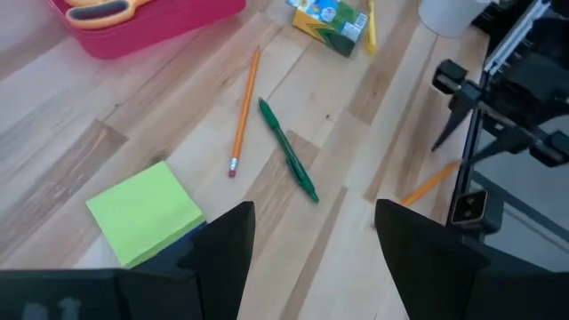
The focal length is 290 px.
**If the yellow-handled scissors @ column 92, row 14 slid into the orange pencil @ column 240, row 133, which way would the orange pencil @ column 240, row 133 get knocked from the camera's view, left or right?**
right

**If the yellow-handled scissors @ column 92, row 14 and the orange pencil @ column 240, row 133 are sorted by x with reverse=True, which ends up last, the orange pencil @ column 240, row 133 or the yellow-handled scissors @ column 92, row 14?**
the yellow-handled scissors

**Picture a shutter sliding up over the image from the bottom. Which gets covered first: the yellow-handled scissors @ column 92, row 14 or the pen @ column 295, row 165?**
the pen

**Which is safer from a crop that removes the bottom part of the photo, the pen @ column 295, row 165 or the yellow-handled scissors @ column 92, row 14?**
the yellow-handled scissors

